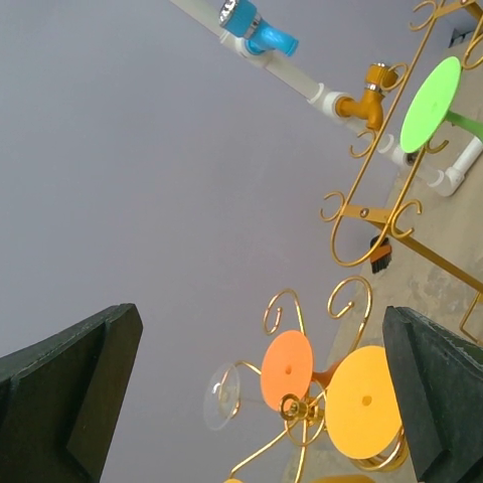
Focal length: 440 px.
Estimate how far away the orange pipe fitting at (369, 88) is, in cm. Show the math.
Real size ≈ 6.9 cm
Edges: (357, 117), (380, 63)
Size in pixels = √((380 - 357)² + (117 - 63)²) = 59 px
Distance = focal length × real size / size in pixels = 440 × 6.9 / 59 = 51.5 cm
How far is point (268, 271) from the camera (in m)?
0.801
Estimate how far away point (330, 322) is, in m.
0.869
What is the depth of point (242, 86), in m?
0.761
